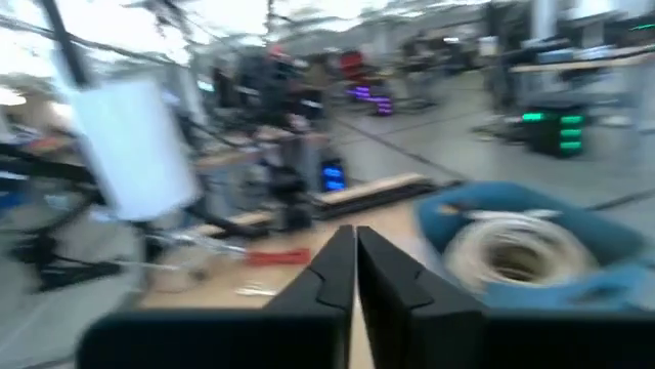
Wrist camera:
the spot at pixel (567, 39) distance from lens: 3.24 m
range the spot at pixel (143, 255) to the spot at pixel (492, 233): 0.70 m
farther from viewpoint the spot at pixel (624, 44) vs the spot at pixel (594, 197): the spot at pixel (624, 44)
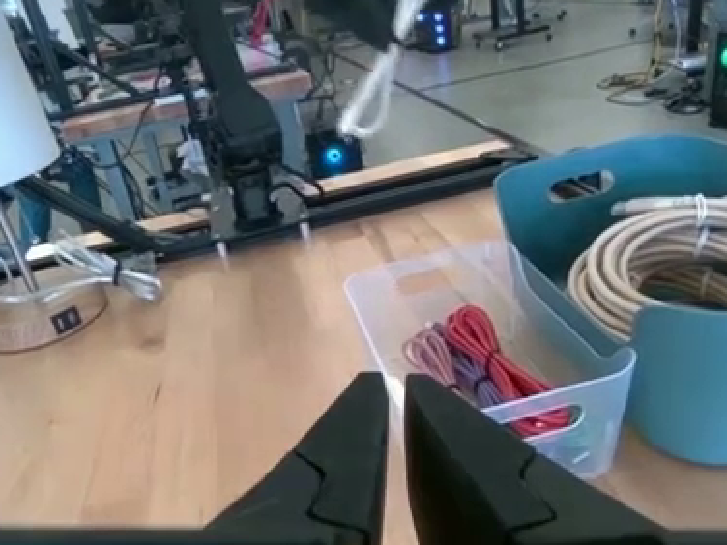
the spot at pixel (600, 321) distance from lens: 0.39 m
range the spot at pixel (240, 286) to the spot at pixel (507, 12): 5.41 m
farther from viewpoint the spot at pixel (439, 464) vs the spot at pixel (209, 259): the spot at pixel (209, 259)
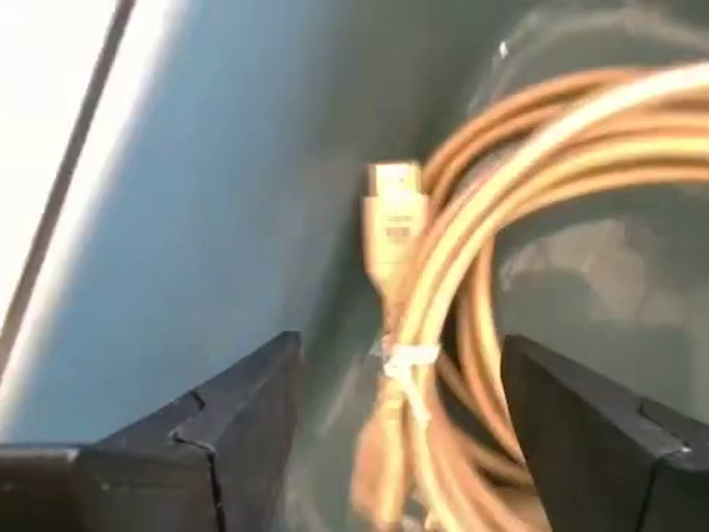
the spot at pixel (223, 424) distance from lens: 0.06 m
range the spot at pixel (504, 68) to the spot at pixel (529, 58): 0.01 m
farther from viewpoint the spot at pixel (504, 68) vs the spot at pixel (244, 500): the spot at pixel (504, 68)
